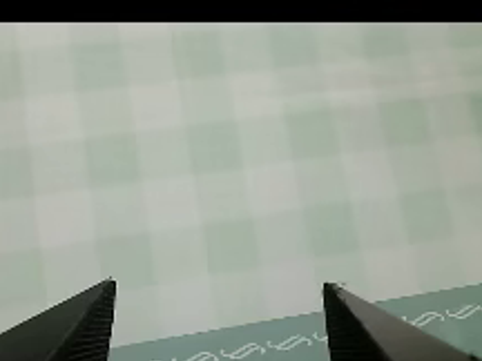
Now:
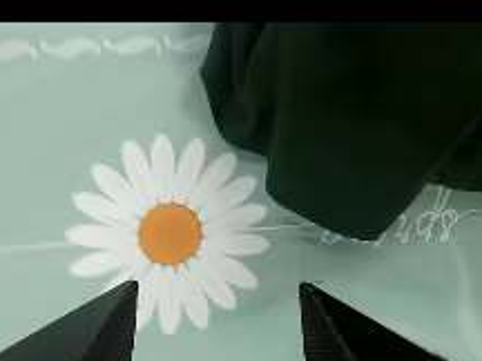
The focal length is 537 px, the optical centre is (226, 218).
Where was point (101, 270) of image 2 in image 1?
out of view
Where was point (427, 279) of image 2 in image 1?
out of view
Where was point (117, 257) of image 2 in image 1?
out of view
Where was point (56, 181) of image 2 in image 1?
out of view
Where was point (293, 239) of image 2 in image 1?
out of view
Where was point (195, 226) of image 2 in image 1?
out of view
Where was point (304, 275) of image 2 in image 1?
out of view
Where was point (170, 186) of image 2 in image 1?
out of view
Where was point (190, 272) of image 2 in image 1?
out of view
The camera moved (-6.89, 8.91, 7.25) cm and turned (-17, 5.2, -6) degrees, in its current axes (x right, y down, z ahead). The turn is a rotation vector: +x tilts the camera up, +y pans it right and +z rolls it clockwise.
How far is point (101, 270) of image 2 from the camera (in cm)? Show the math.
In image 1: out of view, so can't triangulate
Estimated depth ≈ 31.5 cm
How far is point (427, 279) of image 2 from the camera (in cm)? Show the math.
In image 1: out of view, so can't triangulate
Estimated depth ≈ 35.9 cm
